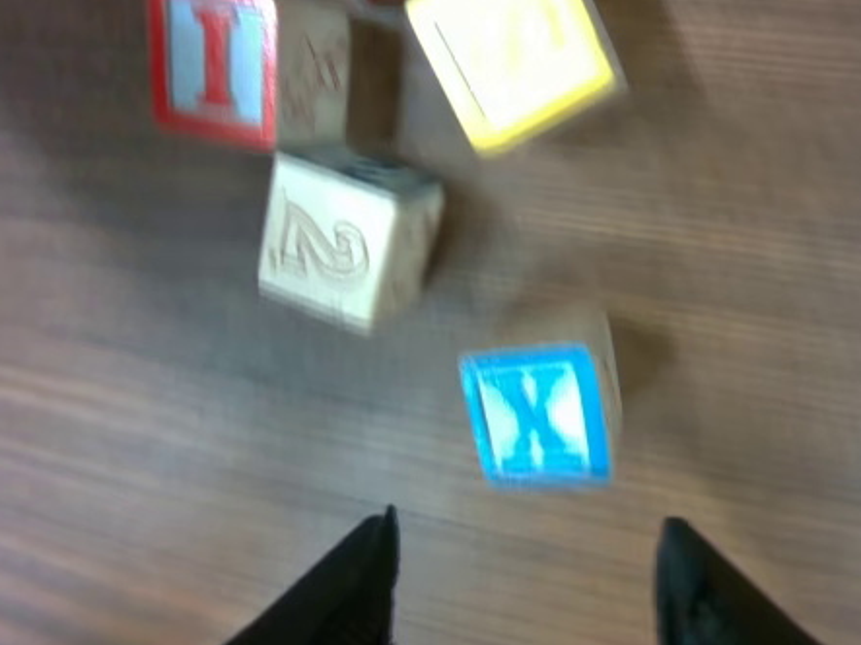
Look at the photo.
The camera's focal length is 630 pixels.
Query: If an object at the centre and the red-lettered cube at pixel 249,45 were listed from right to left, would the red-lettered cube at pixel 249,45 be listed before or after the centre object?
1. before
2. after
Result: 2
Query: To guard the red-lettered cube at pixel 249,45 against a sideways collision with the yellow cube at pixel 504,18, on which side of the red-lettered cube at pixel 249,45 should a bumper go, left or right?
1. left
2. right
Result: 2
